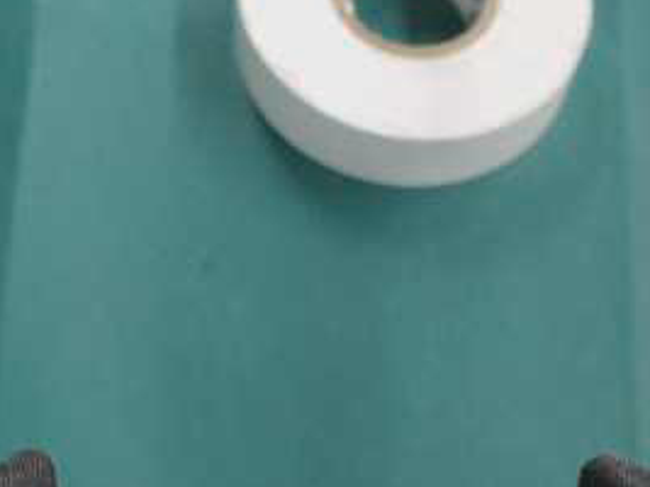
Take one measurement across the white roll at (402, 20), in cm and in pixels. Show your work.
Physical size ≈ 7.4 cm
Opposite edges: (237, 20), (590, 20)
Apparent size = 590 - 237 = 353 px
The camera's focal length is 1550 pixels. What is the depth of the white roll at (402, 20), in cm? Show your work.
Distance from the camera = focal length · physical size / apparent size = 1550 · 7.4 / 353 = 32.5 cm
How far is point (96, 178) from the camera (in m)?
0.323
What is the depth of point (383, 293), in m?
0.318
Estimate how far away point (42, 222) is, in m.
0.318
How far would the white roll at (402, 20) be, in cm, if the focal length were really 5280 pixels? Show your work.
Distance from the camera = focal length · physical size / apparent size = 5280 · 7.4 / 353 = 110.7 cm
